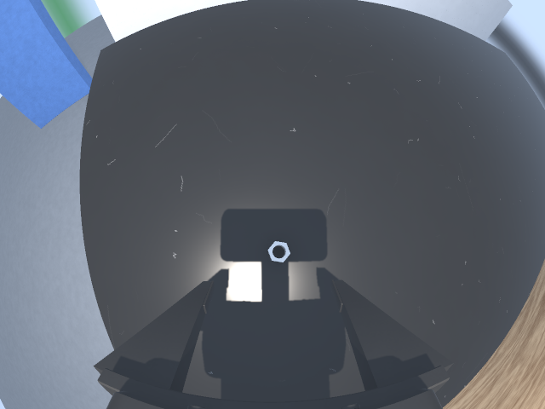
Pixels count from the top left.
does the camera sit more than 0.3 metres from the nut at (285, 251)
no

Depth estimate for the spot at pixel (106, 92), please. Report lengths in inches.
Depth: 7.1 inches.

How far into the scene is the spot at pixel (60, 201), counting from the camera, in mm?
Roughly 1005 millimetres from the viewpoint.

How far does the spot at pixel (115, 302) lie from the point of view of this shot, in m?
Roughly 0.125 metres.

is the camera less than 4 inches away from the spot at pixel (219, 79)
no

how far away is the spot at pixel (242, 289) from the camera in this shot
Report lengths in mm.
It's about 136 millimetres away.

